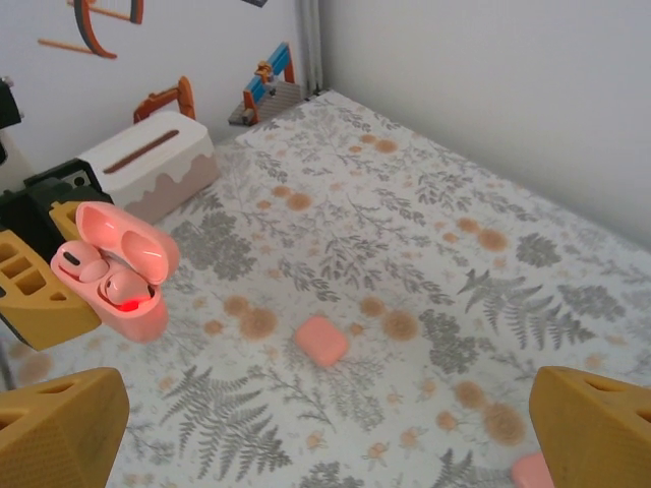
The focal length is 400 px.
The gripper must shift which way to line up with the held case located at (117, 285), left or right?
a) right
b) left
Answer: b
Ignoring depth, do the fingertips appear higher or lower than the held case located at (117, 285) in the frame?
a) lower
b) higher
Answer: a
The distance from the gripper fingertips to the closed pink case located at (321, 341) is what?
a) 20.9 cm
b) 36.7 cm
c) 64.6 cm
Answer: b
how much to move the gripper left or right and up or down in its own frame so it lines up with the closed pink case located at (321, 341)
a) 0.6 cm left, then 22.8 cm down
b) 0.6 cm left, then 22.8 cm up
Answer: a
